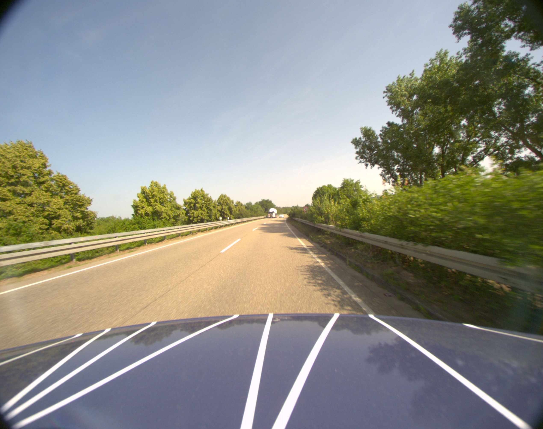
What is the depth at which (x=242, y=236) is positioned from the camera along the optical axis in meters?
15.1

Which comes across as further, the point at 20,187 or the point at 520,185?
the point at 20,187

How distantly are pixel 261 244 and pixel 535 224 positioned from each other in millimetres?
9468

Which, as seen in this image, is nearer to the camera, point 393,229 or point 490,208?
point 490,208

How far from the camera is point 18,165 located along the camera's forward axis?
1407 cm

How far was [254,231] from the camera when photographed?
60.5 feet

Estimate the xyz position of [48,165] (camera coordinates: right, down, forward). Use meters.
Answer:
(-18.89, -4.09, 16.50)

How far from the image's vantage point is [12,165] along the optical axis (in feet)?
46.0

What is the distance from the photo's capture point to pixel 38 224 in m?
14.5

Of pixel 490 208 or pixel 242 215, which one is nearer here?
pixel 490 208

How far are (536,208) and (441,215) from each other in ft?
3.22

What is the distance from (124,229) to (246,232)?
1068 cm

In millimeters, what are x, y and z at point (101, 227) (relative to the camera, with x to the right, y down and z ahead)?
(-14437, 1110, 16470)

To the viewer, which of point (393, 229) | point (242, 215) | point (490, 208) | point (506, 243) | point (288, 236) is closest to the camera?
point (506, 243)

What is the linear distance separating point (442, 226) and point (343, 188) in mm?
54701

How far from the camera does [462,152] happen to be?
24.3 m

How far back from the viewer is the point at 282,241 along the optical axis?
38.4ft

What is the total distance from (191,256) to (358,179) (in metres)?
56.8

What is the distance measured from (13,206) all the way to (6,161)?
3670 millimetres

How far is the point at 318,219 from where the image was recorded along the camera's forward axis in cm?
1130

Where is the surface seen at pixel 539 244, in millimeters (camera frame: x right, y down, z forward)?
(3032, 338, 2207)

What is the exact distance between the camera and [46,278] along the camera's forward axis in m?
6.01

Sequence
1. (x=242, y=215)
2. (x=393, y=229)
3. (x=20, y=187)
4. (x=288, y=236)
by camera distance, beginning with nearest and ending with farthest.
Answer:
(x=393, y=229) → (x=288, y=236) → (x=20, y=187) → (x=242, y=215)
